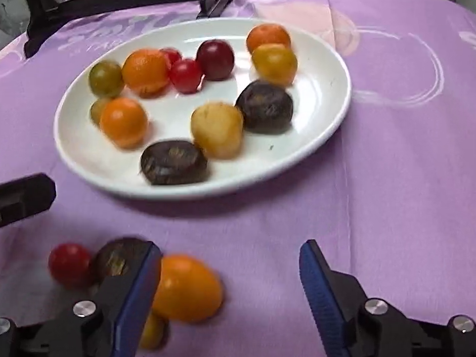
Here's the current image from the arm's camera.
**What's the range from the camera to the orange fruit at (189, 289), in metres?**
About 0.14 m

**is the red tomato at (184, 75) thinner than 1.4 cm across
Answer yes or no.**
No

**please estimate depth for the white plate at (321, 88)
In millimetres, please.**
About 257 mm

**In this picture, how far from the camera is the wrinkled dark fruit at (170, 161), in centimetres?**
About 19 cm

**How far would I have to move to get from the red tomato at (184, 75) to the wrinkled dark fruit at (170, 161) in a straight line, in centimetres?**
About 11 cm

